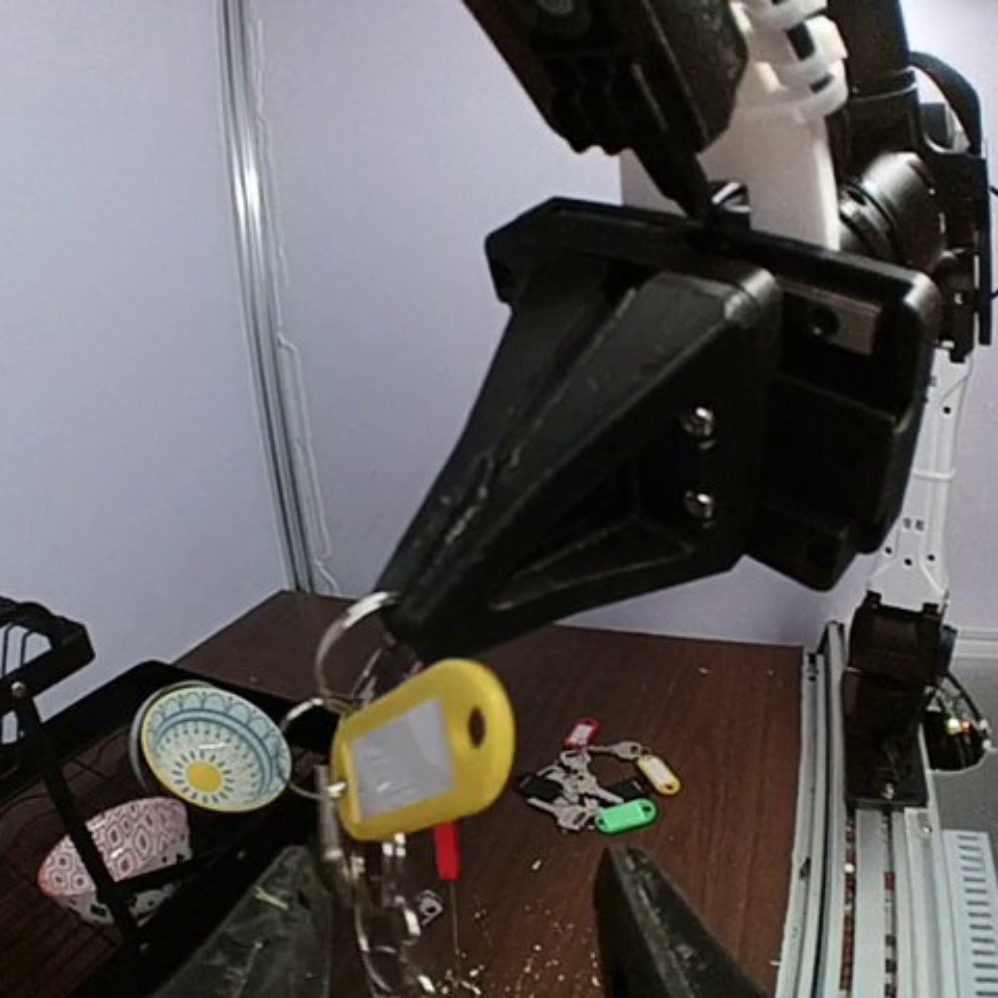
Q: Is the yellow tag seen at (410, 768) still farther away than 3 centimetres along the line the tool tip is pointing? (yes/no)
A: no
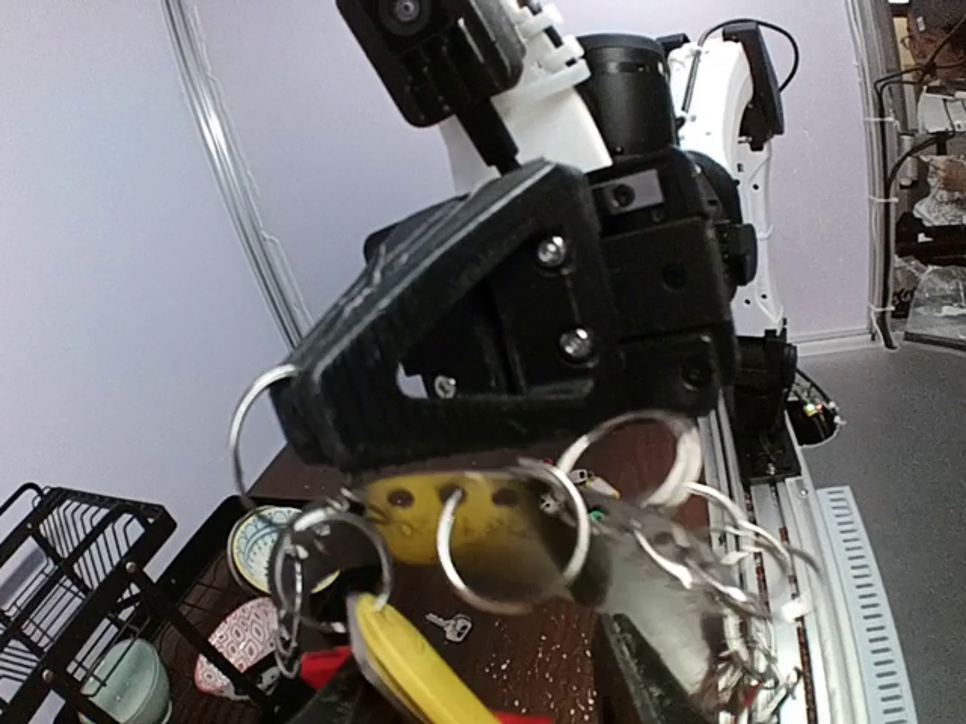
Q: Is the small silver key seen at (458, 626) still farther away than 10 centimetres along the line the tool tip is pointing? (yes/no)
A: yes
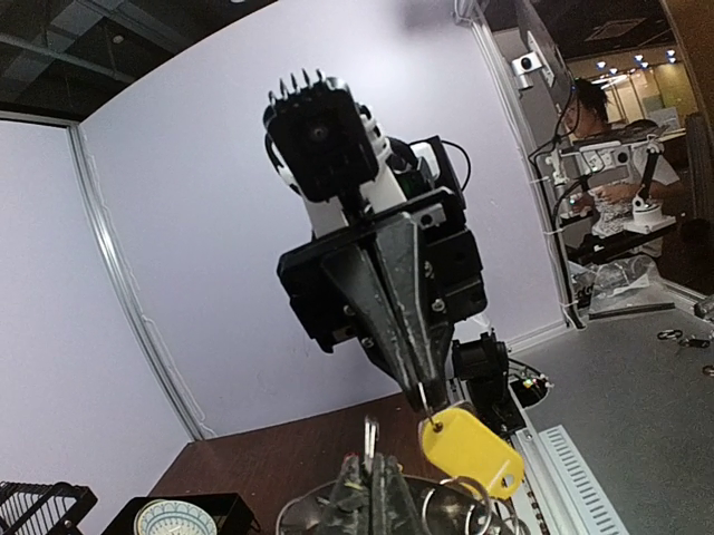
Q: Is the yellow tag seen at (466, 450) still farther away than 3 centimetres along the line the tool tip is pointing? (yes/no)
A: no
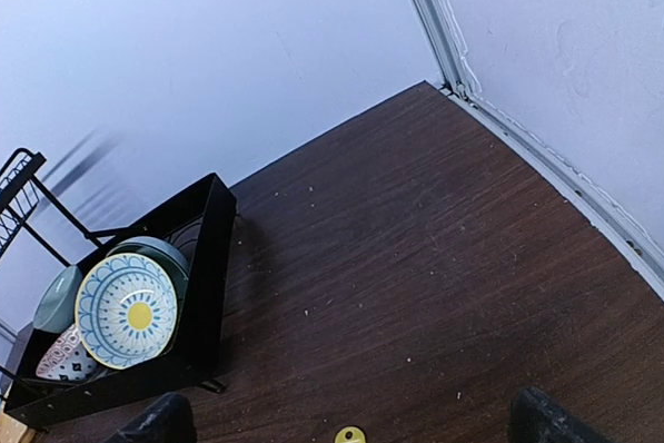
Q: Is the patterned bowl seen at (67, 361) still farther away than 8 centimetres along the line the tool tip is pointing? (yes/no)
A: yes
